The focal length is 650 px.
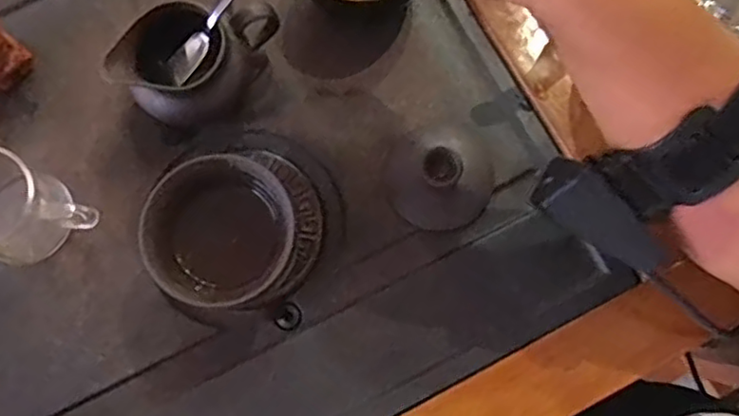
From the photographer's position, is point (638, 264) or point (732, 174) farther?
point (638, 264)

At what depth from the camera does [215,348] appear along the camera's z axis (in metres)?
0.398

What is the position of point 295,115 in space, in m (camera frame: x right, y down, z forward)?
(-0.048, -0.061, 0.427)

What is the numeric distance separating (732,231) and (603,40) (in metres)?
0.115

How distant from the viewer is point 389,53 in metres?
0.429

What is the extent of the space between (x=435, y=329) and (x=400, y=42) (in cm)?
18.8

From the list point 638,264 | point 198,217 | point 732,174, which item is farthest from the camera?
point 198,217

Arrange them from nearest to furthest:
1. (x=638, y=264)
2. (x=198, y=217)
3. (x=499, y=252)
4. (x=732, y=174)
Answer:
(x=732, y=174) → (x=638, y=264) → (x=198, y=217) → (x=499, y=252)

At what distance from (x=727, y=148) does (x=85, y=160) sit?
1.208ft

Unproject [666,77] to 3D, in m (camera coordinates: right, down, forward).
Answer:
(0.125, -0.055, 0.273)

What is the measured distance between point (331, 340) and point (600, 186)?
179 millimetres

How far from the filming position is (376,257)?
40.9cm

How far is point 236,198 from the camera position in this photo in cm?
37.1

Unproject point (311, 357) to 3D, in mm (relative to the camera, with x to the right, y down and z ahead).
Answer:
(-35, 89, 388)

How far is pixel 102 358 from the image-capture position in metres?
0.395

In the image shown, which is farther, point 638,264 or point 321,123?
point 321,123

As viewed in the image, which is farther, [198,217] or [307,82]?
[307,82]

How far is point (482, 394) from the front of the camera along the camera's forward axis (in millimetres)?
375

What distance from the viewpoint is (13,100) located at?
1.418 feet

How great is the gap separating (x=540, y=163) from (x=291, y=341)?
191mm

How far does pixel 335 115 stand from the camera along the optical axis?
424 mm

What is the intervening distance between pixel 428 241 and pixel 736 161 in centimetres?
18.0

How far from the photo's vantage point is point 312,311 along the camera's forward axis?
40.7 cm
